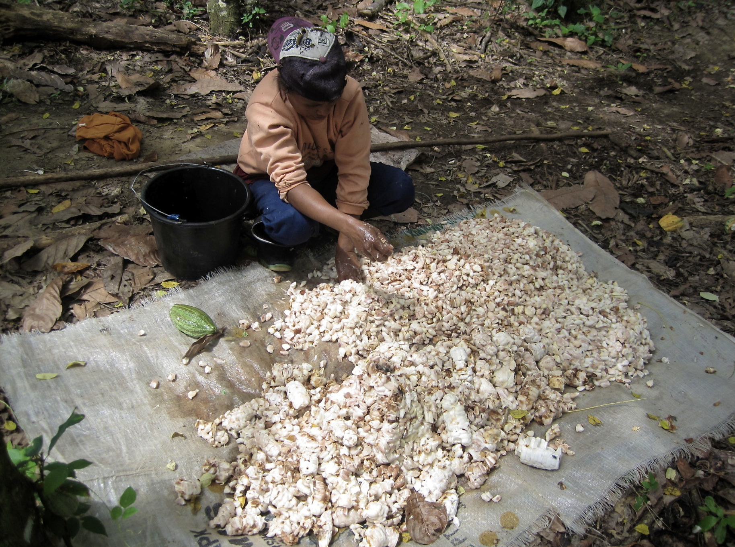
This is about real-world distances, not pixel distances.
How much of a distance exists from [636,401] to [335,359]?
1280 millimetres

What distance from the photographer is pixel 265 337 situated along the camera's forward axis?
2143 mm

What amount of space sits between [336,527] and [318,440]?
28 centimetres

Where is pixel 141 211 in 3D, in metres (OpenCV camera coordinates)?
(-1.27, -0.35, 2.75)

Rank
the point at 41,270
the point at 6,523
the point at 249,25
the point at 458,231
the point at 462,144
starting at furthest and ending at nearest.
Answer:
the point at 249,25, the point at 462,144, the point at 458,231, the point at 41,270, the point at 6,523

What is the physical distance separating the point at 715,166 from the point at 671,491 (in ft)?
9.91

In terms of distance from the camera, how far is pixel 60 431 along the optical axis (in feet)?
3.63

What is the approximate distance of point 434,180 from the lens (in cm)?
340

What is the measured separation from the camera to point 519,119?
4230 millimetres

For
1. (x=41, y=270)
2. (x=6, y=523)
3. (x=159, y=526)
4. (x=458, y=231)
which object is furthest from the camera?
(x=458, y=231)

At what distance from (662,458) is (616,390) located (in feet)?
1.10

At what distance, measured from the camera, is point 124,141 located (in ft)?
10.3

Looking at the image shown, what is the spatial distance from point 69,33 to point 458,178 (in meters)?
3.43

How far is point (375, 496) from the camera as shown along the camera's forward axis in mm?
1636

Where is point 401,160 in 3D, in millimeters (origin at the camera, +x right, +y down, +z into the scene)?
(232, -782, 3391)

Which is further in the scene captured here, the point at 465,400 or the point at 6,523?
the point at 465,400

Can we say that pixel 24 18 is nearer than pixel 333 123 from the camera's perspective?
No

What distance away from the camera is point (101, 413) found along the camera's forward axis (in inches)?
68.0

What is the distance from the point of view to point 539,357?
2.12 metres

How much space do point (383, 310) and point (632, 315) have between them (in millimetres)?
1213

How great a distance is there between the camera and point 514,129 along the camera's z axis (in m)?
4.09

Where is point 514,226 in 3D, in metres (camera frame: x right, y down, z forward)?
(0.82, -0.26, 2.72)

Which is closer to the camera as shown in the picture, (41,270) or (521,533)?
(521,533)
